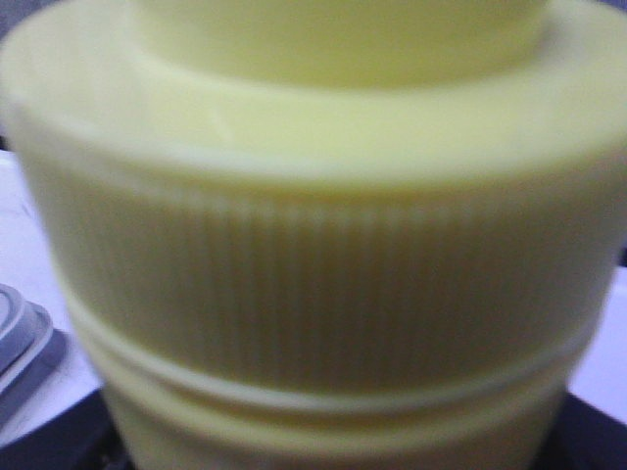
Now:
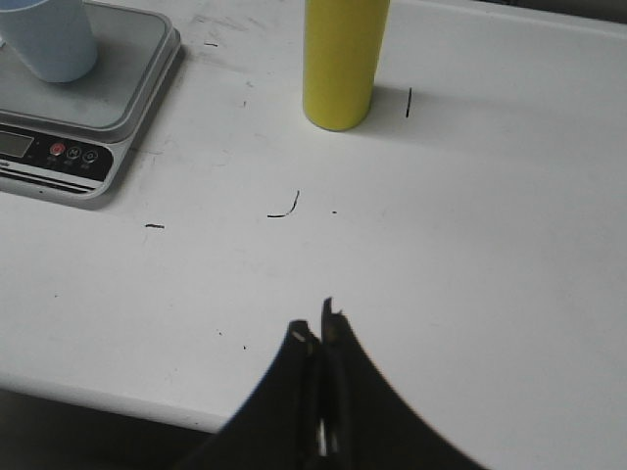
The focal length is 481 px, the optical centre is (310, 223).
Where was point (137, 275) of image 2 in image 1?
out of view
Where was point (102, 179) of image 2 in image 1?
out of view
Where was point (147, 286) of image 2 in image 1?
out of view
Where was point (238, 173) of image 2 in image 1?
out of view
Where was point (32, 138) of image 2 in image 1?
out of view
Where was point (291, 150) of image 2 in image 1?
out of view
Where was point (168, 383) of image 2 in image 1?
out of view
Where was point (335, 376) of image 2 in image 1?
on the gripper
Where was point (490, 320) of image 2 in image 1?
out of view
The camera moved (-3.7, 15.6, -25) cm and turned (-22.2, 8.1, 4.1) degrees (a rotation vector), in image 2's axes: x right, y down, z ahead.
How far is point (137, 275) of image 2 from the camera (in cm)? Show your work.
Same point in image 1: out of view, so can't triangulate
Estimated depth ≈ 37.8 cm
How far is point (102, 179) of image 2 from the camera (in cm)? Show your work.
Same point in image 1: out of view, so can't triangulate
Estimated depth ≈ 39.3 cm
